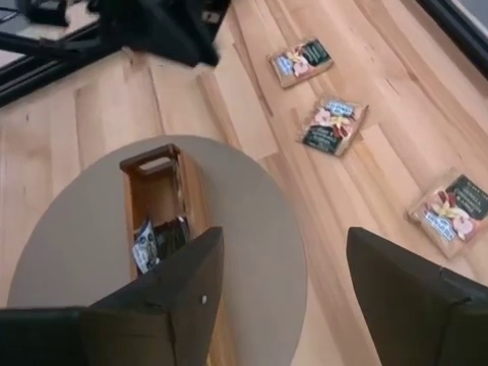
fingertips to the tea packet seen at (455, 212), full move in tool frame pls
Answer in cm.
Right: 18.5 cm, down: 8.4 cm, forward: 19.9 cm.
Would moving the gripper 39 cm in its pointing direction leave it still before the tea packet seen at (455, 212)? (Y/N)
N.
